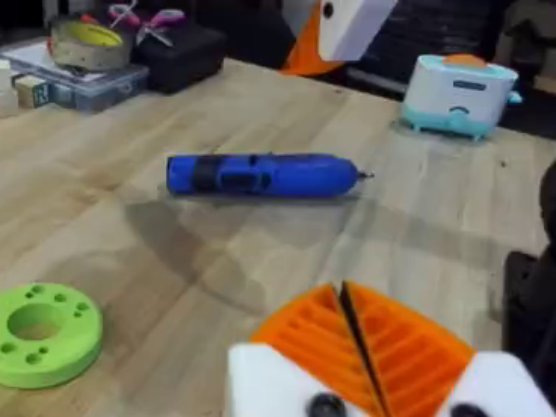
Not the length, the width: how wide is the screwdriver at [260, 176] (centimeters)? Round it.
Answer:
4
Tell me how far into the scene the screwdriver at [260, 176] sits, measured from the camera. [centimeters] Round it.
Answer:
56
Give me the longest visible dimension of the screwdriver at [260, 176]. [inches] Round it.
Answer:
9
